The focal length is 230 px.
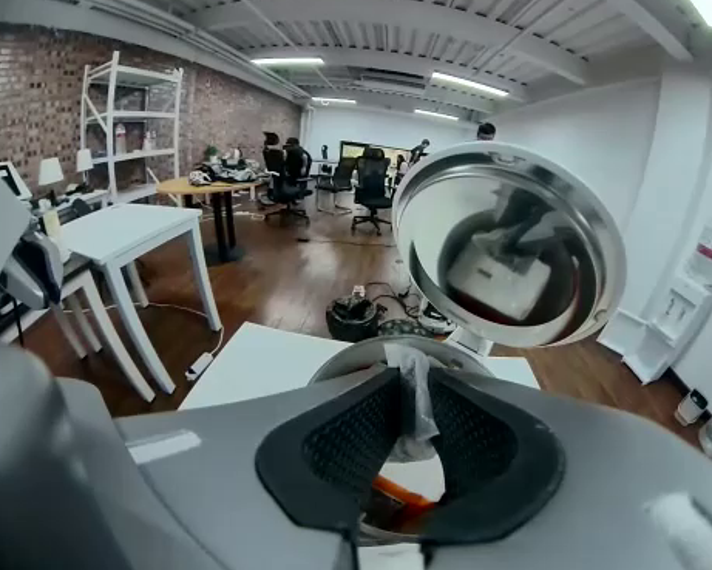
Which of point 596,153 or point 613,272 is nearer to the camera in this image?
point 613,272

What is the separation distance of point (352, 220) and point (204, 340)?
2.96 m

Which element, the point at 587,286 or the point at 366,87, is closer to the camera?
the point at 587,286

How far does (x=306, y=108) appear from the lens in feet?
16.41

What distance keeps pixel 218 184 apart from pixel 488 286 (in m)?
2.40

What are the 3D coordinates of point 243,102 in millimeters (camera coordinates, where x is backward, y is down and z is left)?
(-4135, -3792, 2671)

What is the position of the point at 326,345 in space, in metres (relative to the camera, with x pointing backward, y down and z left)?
(-0.467, 0.118, 0.059)

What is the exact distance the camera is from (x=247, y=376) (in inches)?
15.49

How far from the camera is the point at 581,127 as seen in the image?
1.72m

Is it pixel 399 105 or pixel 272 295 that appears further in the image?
pixel 399 105

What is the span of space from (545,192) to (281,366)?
446 mm

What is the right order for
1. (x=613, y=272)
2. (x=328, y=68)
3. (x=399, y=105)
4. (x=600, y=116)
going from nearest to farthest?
(x=613, y=272), (x=600, y=116), (x=328, y=68), (x=399, y=105)

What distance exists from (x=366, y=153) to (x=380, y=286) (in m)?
2.34

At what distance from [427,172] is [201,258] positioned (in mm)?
1480

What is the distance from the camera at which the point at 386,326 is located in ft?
4.32

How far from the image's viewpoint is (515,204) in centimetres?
7.0

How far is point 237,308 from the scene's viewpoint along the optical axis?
1.76m

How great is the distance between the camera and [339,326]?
126.3 cm

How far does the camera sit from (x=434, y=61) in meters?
2.95

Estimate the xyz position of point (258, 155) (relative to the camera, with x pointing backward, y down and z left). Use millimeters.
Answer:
(-5318, -3133, 2568)

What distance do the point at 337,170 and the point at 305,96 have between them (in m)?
3.31

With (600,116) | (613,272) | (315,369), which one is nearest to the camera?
(613,272)

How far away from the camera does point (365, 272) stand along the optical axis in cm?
232.7
